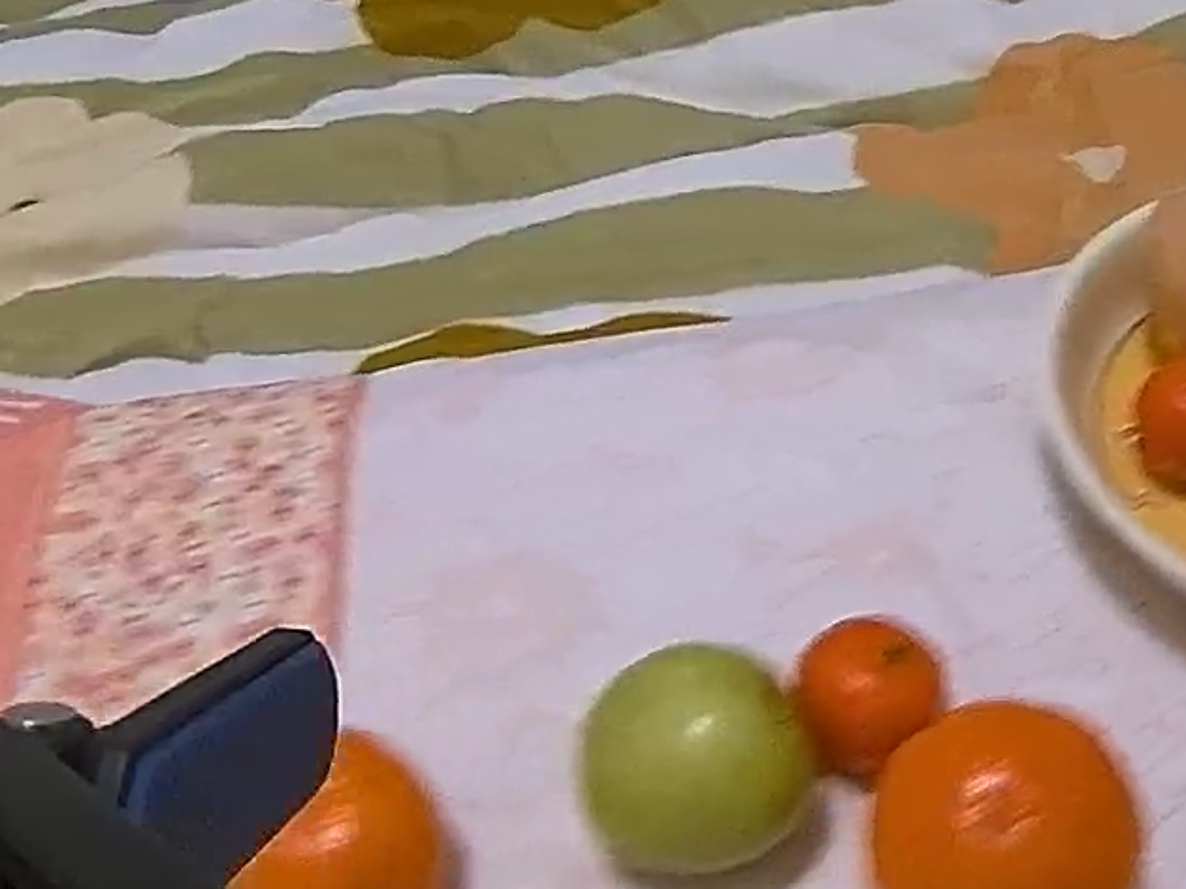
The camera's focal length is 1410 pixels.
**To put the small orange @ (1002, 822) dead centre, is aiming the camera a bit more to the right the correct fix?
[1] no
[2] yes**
2

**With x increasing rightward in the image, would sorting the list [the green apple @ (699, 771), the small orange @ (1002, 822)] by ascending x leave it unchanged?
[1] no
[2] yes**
2

